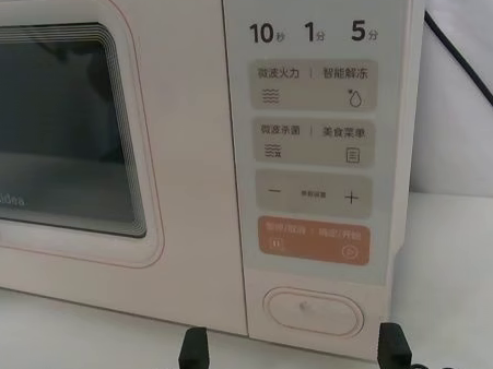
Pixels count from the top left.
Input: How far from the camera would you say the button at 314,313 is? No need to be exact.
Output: Around 25 cm.
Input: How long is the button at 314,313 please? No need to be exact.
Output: Estimated 6 cm.
